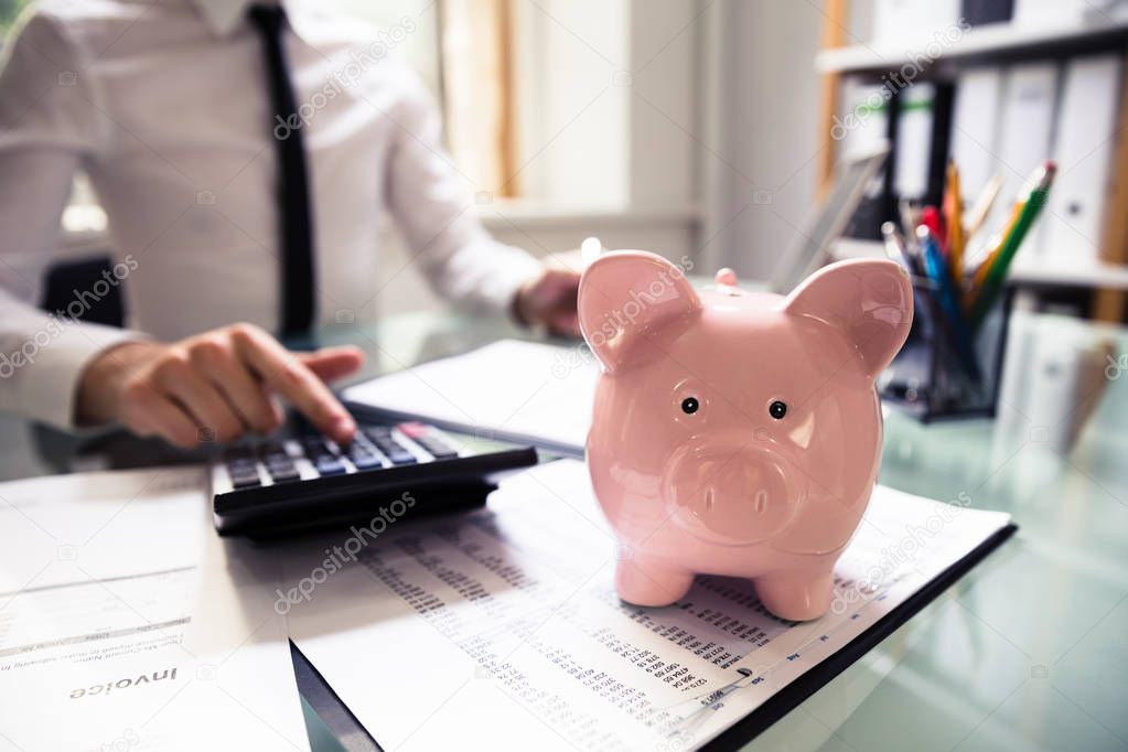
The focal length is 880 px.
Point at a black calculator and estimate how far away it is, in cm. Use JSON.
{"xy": [351, 477], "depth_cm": 35.0}
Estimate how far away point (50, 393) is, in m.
0.514
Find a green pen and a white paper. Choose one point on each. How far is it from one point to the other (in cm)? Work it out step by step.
Green pen: pixel (1012, 245), depth ~ 47.3 cm
White paper: pixel (497, 394), depth ~ 49.9 cm
Gap in the image plane ~ 28.9 cm
Depth gap = 49.9 - 47.3 = 2.6 cm
Distance = sqrt(gap in the image plane**2 + depth gap**2) = sqrt(28.9**2 + 2.6**2) = 29.0 cm
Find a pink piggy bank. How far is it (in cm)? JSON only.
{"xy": [738, 422], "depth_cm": 28.1}
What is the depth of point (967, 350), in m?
0.504
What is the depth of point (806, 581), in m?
0.300
